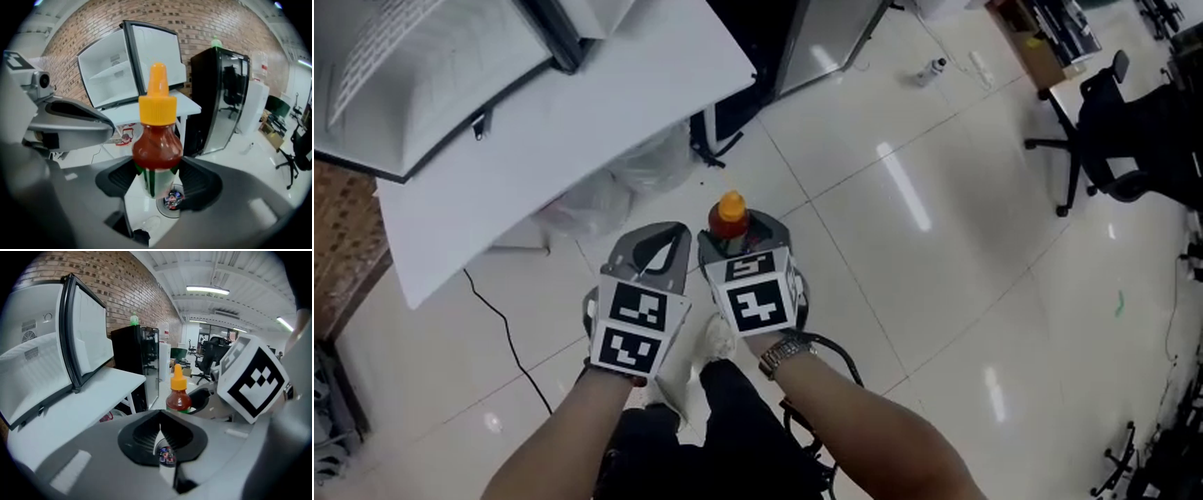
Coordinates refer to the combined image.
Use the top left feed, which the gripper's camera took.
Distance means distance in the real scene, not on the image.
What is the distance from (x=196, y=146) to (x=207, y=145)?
12.4 centimetres

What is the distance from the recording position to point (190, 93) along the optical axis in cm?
80.0

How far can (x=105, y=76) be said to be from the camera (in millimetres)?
512

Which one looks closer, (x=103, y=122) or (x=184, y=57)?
(x=103, y=122)

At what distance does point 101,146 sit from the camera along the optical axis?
56.2cm

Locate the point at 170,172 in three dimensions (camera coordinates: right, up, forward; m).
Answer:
(0.014, -0.053, 0.067)

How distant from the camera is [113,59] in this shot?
446mm

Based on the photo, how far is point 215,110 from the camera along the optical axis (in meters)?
0.454

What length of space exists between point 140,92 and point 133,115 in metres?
0.145

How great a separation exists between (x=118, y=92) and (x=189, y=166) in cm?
73.5

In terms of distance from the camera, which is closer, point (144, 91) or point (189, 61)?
point (144, 91)

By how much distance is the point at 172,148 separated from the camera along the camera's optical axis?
6.3 cm

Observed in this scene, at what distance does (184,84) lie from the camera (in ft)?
2.438

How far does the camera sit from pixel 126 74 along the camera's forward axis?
0.522m

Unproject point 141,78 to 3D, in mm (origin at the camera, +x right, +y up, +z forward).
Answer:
(-78, 226, 339)

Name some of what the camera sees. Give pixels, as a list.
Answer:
- green bottle (215, 43)

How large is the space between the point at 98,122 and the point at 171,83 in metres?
0.460

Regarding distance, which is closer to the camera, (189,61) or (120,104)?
(120,104)
